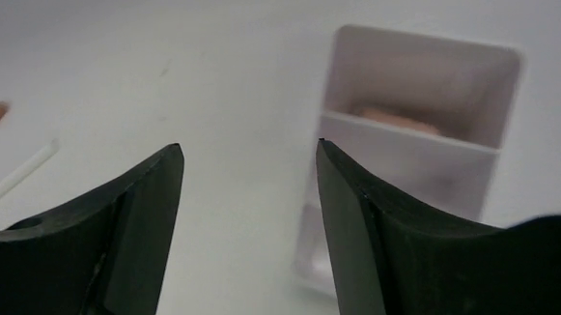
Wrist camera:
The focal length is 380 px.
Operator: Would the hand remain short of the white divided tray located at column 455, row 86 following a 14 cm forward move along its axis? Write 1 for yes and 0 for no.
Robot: 0
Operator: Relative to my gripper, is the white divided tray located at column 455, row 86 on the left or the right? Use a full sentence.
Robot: To reach the white divided tray located at column 455, row 86, the hand has to go right.
